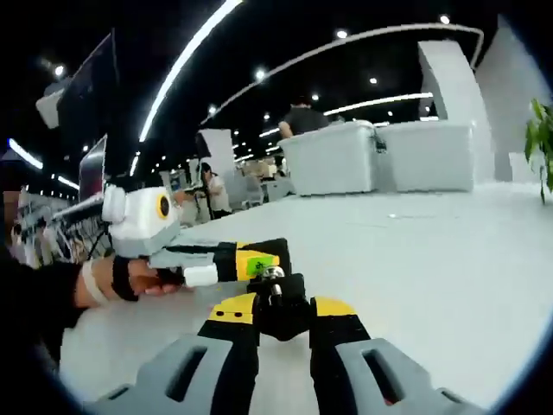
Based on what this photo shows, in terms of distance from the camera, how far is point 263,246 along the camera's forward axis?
7.29 inches

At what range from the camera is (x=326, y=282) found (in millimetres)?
182

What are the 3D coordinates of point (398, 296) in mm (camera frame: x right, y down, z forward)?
(104, 81, 128)

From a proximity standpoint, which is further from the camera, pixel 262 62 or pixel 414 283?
pixel 262 62

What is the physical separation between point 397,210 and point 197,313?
44.1 cm

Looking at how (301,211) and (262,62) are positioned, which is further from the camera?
(262,62)

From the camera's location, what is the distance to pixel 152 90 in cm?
181.3

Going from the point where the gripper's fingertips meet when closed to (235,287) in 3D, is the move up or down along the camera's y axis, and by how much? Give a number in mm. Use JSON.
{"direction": "down", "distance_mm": 37}

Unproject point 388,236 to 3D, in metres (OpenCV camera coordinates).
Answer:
(0.168, 0.045, 0.259)

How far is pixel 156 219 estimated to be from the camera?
14.7cm

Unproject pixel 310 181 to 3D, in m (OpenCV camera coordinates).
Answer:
(0.114, -0.121, 0.799)

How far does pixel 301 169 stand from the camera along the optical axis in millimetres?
800

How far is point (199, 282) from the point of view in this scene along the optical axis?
0.143 metres

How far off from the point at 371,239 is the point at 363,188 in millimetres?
454

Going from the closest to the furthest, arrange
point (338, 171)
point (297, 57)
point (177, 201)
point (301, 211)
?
point (301, 211), point (338, 171), point (177, 201), point (297, 57)

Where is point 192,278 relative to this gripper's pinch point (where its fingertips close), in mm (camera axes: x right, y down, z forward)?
(-95, 8, 13)

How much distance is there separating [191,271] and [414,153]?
0.691 metres

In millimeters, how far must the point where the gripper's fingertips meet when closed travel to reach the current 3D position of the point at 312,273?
82

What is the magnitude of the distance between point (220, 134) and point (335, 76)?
315.4 cm

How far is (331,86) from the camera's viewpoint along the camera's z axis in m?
3.424

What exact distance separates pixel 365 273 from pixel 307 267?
0.240 ft

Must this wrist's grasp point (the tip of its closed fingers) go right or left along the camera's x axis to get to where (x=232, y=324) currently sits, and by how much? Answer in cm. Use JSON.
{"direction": "left", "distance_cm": 3.6}

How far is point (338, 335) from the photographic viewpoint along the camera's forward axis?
0.061 meters

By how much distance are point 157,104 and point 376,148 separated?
3285 mm

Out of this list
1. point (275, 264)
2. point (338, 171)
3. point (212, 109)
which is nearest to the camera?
point (275, 264)

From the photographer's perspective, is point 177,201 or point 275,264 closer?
point 275,264

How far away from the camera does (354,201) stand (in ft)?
1.839
